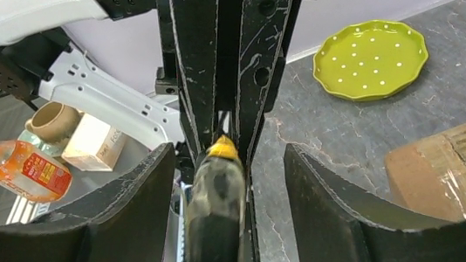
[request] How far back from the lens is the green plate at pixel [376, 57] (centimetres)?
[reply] Looks like 62.2 centimetres.
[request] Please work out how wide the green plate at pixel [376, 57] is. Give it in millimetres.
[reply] I'd put it at 194 millimetres.
